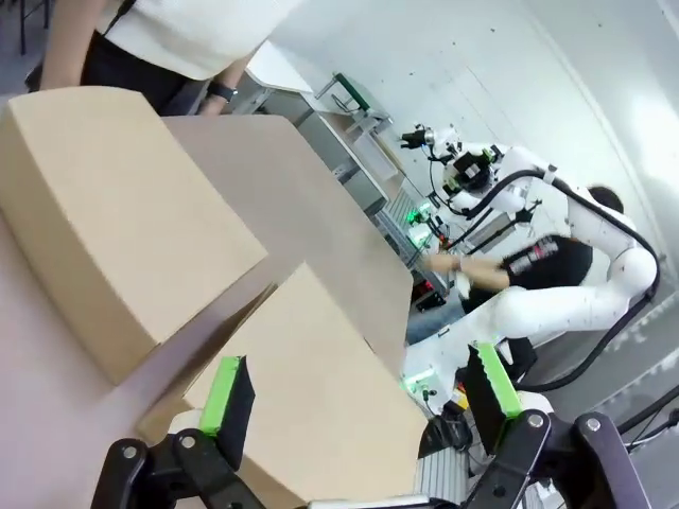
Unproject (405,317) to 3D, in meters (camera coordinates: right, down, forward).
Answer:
(0.153, 0.133, 0.873)

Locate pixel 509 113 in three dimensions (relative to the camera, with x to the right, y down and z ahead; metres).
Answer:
(1.444, -1.240, 2.886)

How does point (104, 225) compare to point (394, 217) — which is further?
point (394, 217)

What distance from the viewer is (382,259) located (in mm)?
971

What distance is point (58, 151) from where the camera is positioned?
236mm

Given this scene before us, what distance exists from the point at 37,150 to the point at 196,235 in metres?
0.159

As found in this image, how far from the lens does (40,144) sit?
0.726 ft

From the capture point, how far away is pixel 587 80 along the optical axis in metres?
2.442

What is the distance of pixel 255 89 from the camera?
4.295 feet

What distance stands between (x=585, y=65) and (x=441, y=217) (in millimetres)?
1920

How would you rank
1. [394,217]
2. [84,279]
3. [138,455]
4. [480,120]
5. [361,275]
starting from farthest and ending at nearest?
1. [480,120]
2. [394,217]
3. [361,275]
4. [84,279]
5. [138,455]

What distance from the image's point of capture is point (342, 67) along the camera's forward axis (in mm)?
3176

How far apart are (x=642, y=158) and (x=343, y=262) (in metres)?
3.042

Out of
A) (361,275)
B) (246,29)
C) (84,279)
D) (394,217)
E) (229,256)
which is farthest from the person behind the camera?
(394,217)

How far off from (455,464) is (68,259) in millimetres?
1021

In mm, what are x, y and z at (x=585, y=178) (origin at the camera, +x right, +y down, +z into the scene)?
(2139, -710, 2828)

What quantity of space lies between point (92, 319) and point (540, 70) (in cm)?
348.5

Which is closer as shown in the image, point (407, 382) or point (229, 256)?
point (229, 256)

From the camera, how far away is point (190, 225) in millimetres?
322

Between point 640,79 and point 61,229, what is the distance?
297.3 cm

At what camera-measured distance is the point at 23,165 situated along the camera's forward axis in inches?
8.55

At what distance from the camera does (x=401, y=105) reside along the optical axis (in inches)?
124.08

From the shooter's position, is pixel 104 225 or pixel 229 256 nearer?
pixel 104 225
